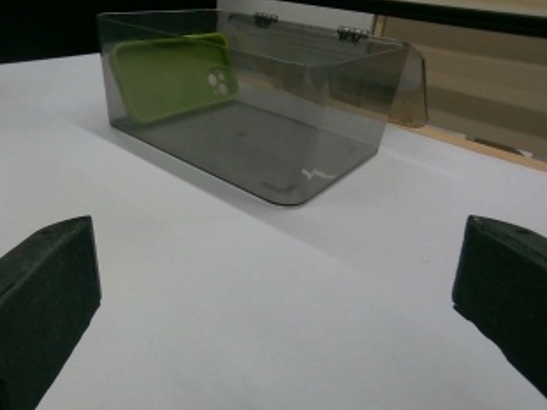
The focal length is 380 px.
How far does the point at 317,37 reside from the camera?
1.255ft

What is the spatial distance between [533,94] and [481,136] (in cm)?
19.4

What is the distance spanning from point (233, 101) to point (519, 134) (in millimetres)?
1352

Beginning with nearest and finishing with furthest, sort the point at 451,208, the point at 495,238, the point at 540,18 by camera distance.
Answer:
the point at 495,238, the point at 451,208, the point at 540,18

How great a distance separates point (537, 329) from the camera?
79mm

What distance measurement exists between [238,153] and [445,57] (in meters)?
1.312

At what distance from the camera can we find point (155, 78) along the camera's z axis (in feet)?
0.962

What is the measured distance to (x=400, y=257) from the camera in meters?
0.241

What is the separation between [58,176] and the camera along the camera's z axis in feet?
0.898

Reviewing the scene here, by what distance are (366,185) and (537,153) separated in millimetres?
1267

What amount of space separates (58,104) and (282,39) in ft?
0.824

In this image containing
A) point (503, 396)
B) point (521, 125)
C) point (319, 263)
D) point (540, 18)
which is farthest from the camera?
point (521, 125)

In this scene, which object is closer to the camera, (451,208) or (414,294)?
(414,294)

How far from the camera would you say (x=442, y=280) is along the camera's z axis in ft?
0.747

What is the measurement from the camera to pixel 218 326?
17.9 cm

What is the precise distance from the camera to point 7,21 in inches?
31.25

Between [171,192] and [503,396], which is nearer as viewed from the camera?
[503,396]

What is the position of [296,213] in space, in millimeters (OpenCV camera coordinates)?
(15, 6, 269)

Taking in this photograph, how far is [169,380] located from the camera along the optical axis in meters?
0.152

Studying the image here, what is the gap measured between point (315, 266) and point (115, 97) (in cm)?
24.5

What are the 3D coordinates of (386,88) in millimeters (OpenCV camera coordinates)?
(89, -93, 314)

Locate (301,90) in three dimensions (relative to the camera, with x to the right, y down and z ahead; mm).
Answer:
(16, -68, 230)
